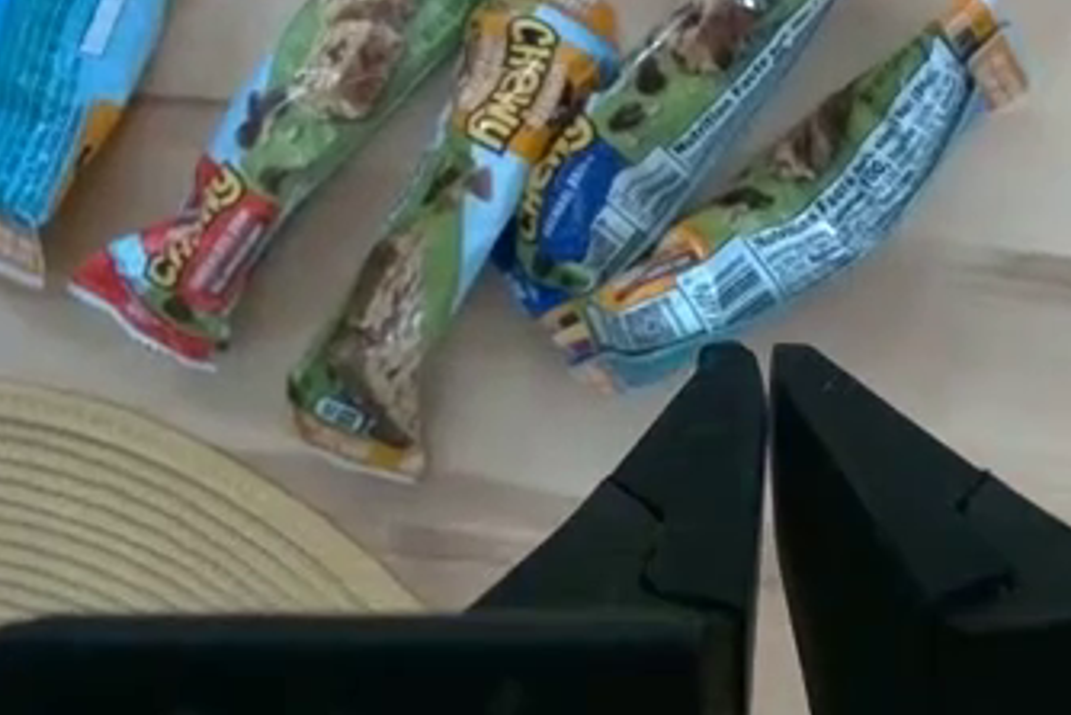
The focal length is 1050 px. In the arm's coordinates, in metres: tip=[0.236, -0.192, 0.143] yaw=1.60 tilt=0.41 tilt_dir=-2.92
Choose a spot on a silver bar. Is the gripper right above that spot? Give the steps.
Silver bar: pixel (787, 213)
Where the gripper would land: (775, 323)
Offset right in the picture ≈ 0.003 m
Offset up in the picture ≈ 0.027 m
Picture right, in the arm's axes = (cos(yaw), sin(yaw)) = (cos(1.60), sin(1.60)) = (-0.029, 1.000)
Picture up, in the arm's axes = (-sin(yaw), cos(yaw)) = (-1.000, -0.029)
Move = offset right × picture right + offset up × picture up = 0.003 × (-0.029, 1.000) + 0.027 × (-1.000, -0.029) = (-0.027, 0.002) m
New position = tip + move = (0.236, -0.192) + (-0.027, 0.002) = (0.209, -0.190) m
Length of the move = √((-0.027)² + 0.002²) = 0.027 m
Lined up (within 0.02 m)? 0.027 ≥ 0.02, so no
